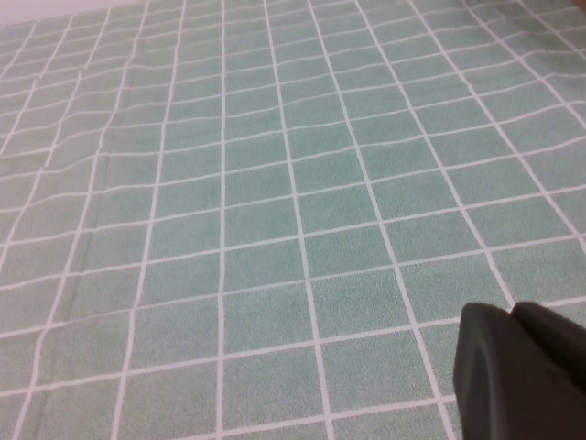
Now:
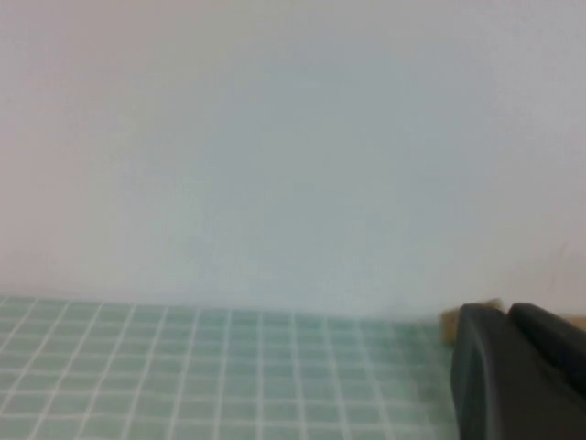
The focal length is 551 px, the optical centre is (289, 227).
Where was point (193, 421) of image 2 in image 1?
[201, 73]
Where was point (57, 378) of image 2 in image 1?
[38, 73]
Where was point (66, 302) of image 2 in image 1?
[37, 17]
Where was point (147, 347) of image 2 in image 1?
[136, 30]
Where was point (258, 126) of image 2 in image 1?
out of view
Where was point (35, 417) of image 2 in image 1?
[20, 107]
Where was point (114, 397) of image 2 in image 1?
[106, 74]
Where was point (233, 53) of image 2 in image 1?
out of view
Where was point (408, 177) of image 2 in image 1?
out of view
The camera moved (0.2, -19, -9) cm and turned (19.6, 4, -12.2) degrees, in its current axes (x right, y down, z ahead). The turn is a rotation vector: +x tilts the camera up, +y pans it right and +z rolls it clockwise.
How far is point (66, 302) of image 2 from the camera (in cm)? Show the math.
Match in image 1: (37, 17)
Lens distortion: small
With the camera's turn undone = (37, 17) rotated by (-19.6, -4, 12.2) degrees = (41, 162)
Parallax in y = 162 - 302 = -140 px
Pixels from centre = 162 - 227 = -65 px
Depth = (focal length * move down - pixels from centre * move ahead) / parallax = (551 * (-19) - (-65) * (-9)) / (-140) = (-10469 - 585) / (-140) = -11054 / (-140) = 79.0 cm
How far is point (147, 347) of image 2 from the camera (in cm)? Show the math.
Match in image 1: (136, 30)
Lens distortion: small
With the camera's turn undone = (136, 30) rotated by (-19.6, -4, 12.2) degrees = (129, 193)
Parallax in y = 193 - 347 = -154 px
Pixels from centre = 193 - 227 = -34 px
Depth = (focal length * move down - pixels from centre * move ahead) / parallax = (551 * (-19) - (-34) * (-9)) / (-154) = (-10469 - 306) / (-154) = -10775 / (-154) = 70.0 cm
